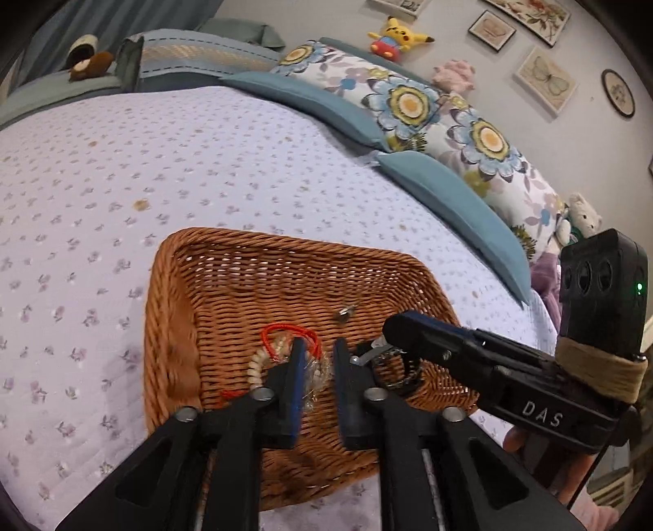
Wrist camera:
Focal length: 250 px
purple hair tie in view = nope
the spot at pixel x=245, y=156 camera distance = 40.6 cm
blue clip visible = nope
the lilac flowered quilt at x=163, y=155 farther than the spot at pixel x=143, y=284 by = 12.1 cm
the spot at pixel x=163, y=236 depth value = 22.4 cm
brown wicker basket in frame = yep
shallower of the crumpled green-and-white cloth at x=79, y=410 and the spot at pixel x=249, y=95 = not visible
